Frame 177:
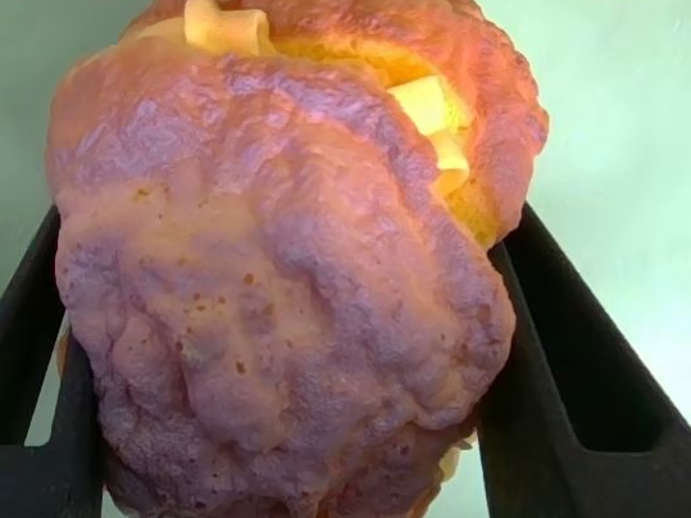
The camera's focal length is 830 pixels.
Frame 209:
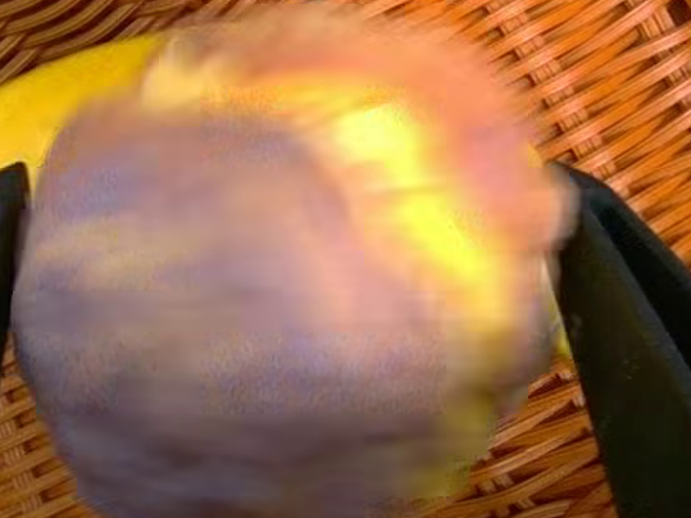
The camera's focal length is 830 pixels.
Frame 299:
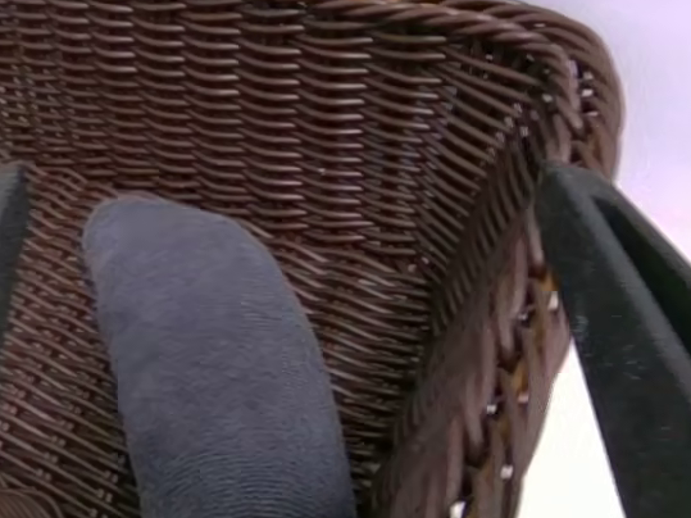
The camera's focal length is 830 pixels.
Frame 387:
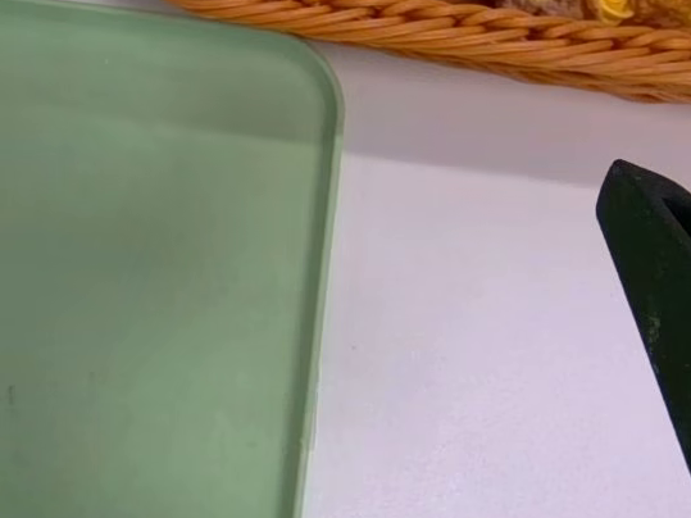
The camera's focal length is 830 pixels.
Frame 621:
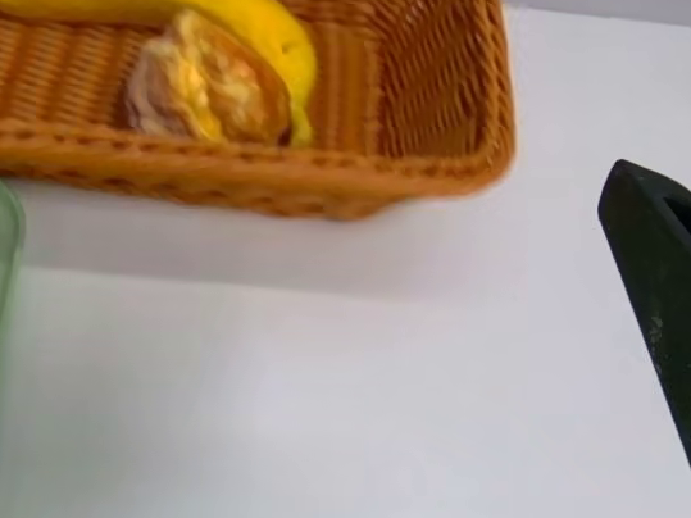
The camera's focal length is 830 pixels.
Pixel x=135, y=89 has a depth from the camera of 36.8cm.
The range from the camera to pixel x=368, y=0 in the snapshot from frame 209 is 17.8cm.
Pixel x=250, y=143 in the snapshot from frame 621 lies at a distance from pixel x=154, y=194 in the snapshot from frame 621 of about 9.2cm.
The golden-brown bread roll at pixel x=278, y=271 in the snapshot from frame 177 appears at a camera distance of 8.8cm.
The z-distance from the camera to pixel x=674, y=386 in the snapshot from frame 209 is 8.3cm.
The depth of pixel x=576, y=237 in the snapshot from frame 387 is 34.8cm.
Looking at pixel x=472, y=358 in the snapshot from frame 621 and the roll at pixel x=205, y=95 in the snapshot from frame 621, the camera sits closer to the roll at pixel x=205, y=95 in the snapshot from frame 621.
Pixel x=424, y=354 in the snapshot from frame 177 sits 9.1cm from the camera.
